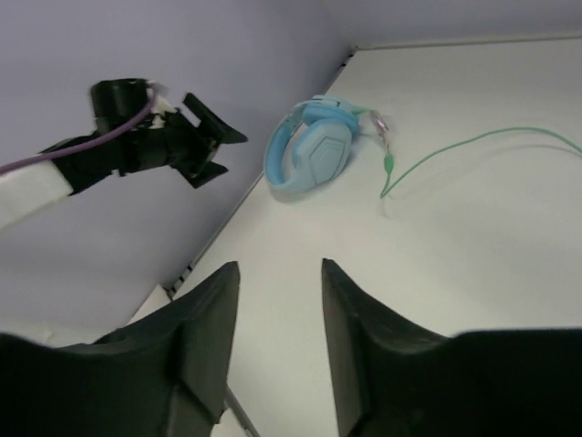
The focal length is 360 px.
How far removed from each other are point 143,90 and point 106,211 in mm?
335

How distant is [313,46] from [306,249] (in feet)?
1.67

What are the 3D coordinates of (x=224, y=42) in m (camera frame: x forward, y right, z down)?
(0.730, -0.134, -0.356)

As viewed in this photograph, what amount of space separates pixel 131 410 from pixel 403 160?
22.44 inches

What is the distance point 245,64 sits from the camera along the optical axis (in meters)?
0.77

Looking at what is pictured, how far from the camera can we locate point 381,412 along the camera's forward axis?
6.2 centimetres

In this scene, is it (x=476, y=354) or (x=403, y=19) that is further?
(x=403, y=19)

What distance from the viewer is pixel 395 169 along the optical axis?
1.885 feet

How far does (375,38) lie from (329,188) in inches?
15.69

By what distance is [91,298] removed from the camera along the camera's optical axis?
75.7 centimetres

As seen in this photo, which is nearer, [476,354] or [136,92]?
[476,354]

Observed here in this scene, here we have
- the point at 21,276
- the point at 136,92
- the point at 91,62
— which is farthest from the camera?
the point at 21,276

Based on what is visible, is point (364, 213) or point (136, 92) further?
point (364, 213)

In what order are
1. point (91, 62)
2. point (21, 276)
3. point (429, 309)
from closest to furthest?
point (429, 309) → point (91, 62) → point (21, 276)

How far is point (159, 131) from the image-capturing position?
1.642 feet

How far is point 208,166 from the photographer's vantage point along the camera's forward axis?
0.62m

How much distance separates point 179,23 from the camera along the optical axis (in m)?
0.68

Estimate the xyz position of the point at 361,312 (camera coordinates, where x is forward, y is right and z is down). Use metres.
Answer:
(0.089, 0.017, 0.023)

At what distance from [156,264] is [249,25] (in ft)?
1.80

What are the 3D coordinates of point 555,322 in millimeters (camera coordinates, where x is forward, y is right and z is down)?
(343, 256, 101)

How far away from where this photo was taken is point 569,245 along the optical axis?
0.37 metres

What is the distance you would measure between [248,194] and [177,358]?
74.9 cm

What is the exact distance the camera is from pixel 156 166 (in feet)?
1.67
